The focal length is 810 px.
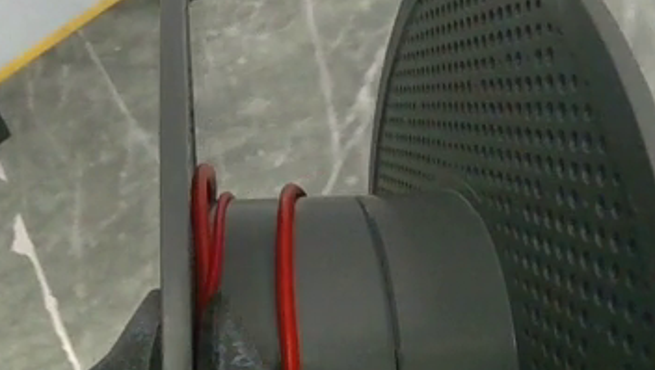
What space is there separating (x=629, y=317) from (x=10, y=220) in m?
0.341

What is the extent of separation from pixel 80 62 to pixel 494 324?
13.07 inches

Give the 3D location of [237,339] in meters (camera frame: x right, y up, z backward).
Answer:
(-0.013, -0.022, -0.112)

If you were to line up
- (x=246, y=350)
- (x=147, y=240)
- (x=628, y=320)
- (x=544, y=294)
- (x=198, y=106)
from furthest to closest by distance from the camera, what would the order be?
(x=198, y=106), (x=147, y=240), (x=544, y=294), (x=628, y=320), (x=246, y=350)

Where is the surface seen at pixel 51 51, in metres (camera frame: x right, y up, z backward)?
(-0.153, 0.074, -0.431)

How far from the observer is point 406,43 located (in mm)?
228

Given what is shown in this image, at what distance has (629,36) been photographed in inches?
26.02

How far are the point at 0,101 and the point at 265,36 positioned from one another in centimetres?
16.7

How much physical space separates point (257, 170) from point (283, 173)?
0.017 metres

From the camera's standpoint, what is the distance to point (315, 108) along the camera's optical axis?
505 mm

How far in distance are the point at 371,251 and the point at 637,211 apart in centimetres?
6.2

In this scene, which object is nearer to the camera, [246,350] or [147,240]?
[246,350]

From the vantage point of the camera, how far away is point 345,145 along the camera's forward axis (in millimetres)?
510

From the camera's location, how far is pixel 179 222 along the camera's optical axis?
0.370 feet

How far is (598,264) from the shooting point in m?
0.142

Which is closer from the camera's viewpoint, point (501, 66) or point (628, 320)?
point (628, 320)

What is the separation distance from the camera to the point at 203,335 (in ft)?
0.379

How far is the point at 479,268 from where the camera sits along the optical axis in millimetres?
178

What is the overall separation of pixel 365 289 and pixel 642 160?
64 millimetres

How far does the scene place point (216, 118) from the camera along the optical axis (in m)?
0.471

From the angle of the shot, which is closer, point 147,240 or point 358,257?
point 358,257

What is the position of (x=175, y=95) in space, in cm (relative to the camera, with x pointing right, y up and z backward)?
(-2.3, 1.3, -12.0)

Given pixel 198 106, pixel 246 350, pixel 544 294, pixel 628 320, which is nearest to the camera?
pixel 246 350
